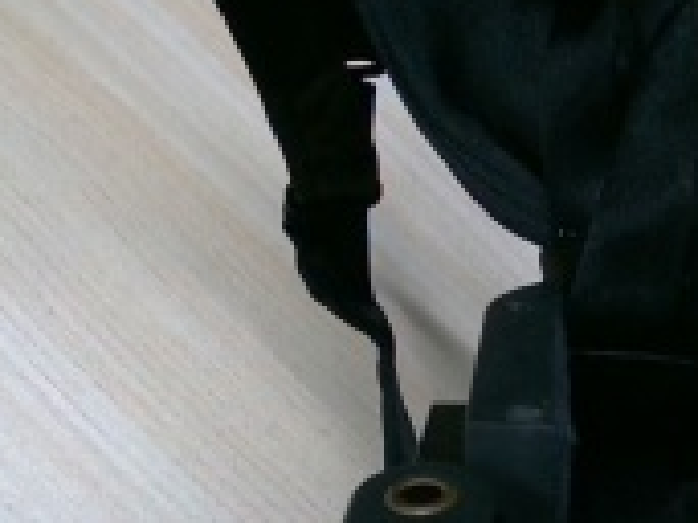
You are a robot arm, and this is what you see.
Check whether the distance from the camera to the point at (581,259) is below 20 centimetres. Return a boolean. True
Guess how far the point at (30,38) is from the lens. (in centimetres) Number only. 21.6
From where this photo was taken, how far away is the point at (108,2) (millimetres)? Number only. 216
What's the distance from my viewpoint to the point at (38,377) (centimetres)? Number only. 19.5
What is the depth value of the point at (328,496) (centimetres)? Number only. 18.2
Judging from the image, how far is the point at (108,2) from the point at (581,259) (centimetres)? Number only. 15.6
